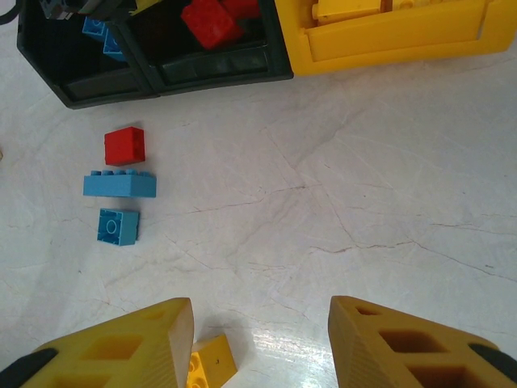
Input: how far left or right do the fingers have to go to be in line with the small blue brick at 94,28
[centimetres] Number only. Use signs: + is left.
Output: +16.7
Input: In the image from the wrist camera, what shift lines the gripper up on the end black plastic bin at 167,62? [centimetres] Number only. Use signs: + is left and up.
Output: [+7.0, +5.6]
Input: For the next grasp on the blue studded plastic brick at 130,183, shift left or shift right?
Output: left
Input: Tell me the up/down offset of the small blue brick at 94,28 relative to the end effector's line of sight in the wrist image. [centimetres] Number only. Positive means up.
Output: +8.3
Input: Robot self-check: advance 10 centimetres in gripper direction; still short of the blue studded plastic brick at 130,183? Write 1 for yes and 0 for no.
Output: 1
Input: How far forward of the tool tip is the small blue brick at 94,28, along the tool axis? [centimetres] Number only.
Output: 29.4
